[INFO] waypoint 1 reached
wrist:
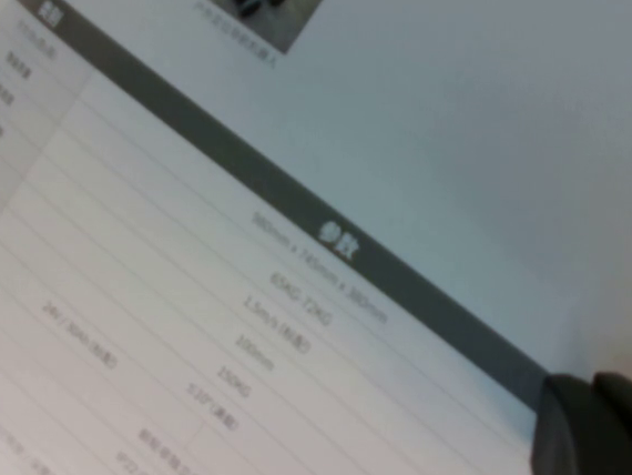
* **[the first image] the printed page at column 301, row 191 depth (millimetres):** 138
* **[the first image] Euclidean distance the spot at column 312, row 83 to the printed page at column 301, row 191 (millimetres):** 22
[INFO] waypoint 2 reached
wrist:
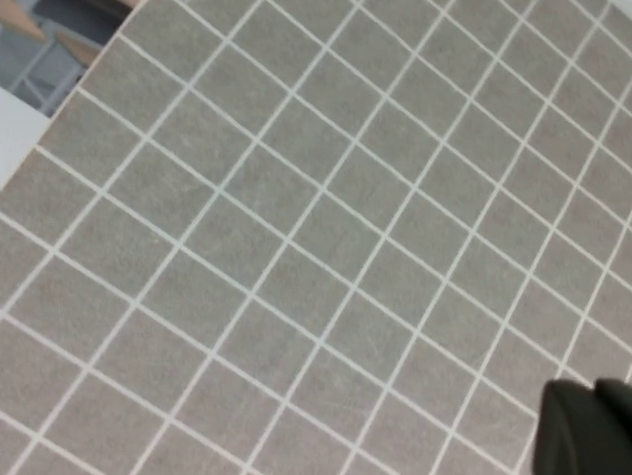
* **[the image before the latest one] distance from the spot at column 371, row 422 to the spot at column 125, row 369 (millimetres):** 54
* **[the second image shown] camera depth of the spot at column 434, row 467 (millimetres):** 397
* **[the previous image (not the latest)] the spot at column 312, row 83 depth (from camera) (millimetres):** 140
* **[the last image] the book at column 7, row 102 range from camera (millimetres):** 357
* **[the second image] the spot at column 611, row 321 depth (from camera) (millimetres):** 462
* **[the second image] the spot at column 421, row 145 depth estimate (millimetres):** 440
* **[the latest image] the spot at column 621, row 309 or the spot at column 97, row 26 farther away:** spot at column 621, row 309
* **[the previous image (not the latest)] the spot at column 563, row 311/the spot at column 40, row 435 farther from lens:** spot at column 40, row 435
